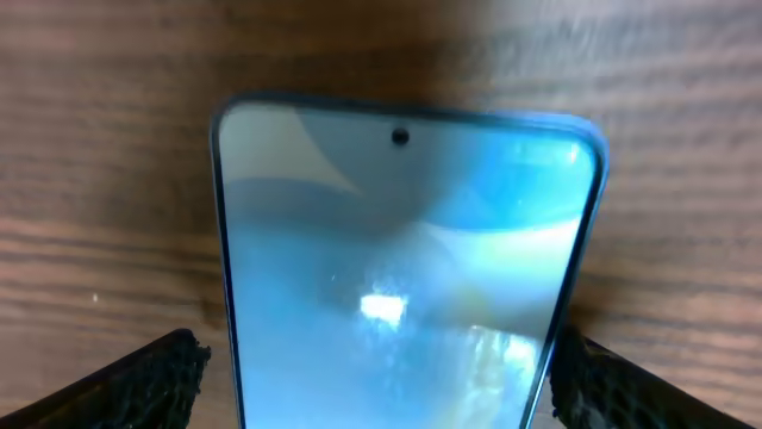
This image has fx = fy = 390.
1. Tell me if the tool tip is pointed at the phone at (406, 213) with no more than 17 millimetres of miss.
Nope
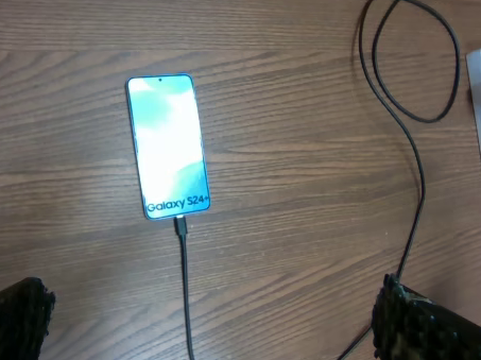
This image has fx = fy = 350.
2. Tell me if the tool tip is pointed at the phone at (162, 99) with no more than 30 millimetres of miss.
Nope
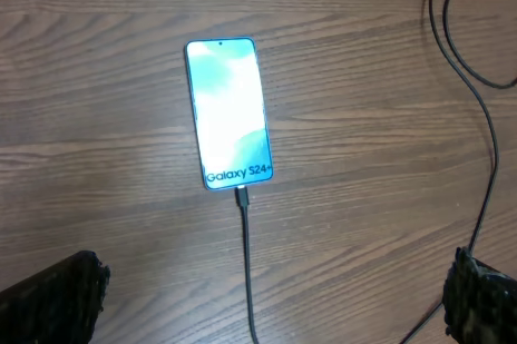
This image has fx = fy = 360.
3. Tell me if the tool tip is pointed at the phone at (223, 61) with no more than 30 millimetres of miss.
Nope
